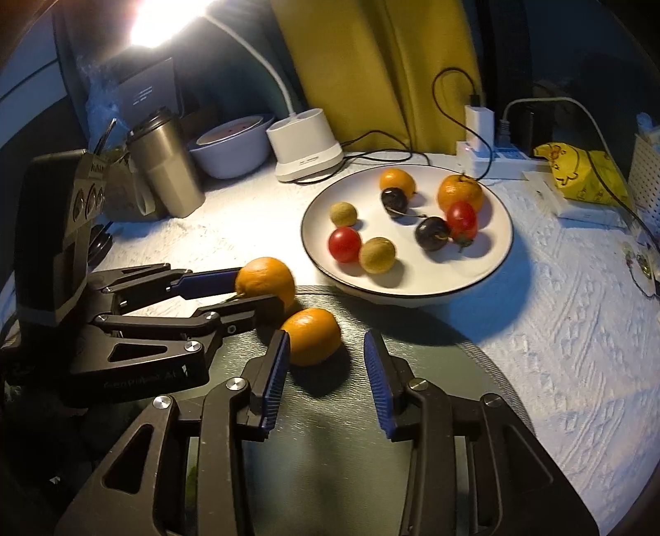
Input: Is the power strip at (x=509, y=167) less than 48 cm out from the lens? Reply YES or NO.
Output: YES
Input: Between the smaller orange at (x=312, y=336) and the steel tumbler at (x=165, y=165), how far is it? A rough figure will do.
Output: 32 cm
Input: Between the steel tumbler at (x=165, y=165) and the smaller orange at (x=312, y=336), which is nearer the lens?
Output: the smaller orange
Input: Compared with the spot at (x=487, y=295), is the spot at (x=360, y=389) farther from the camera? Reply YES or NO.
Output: NO
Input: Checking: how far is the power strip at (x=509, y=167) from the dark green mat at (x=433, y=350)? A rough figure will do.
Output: 26 cm
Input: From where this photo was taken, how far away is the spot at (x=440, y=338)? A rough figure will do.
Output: 14 cm
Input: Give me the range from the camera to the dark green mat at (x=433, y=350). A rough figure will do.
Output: 14 cm
